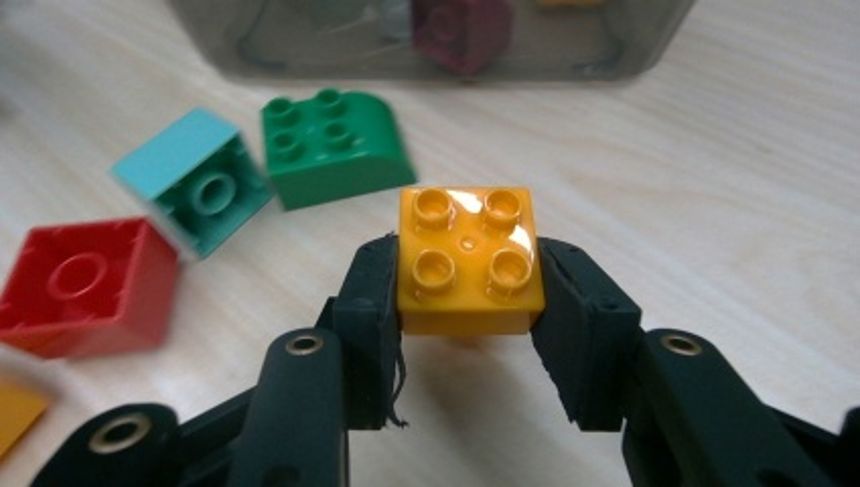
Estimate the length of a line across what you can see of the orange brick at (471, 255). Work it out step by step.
Actual size ≈ 3.1 cm
Opposite edges: (471, 187), (471, 335)
Size in pixels = 335 − 187 = 148 px
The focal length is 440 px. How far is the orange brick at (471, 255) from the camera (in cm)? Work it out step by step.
Distance = focal length × actual size / size in pixels = 440 × 3.1 / 148 = 9.2 cm
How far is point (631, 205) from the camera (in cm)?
15.2
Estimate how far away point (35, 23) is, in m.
0.217
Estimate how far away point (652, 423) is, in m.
0.064
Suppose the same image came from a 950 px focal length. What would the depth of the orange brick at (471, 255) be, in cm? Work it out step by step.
Distance = focal length × actual size / size in pixels = 950 × 3.1 / 148 = 19.9 cm
